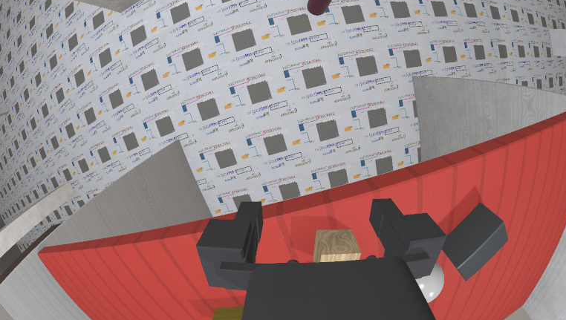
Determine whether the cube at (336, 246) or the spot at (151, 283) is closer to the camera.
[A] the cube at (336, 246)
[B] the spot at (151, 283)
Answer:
A
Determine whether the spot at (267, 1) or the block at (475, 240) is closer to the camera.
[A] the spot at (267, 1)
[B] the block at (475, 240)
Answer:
B
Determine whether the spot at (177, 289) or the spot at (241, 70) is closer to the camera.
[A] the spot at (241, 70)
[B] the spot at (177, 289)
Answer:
B
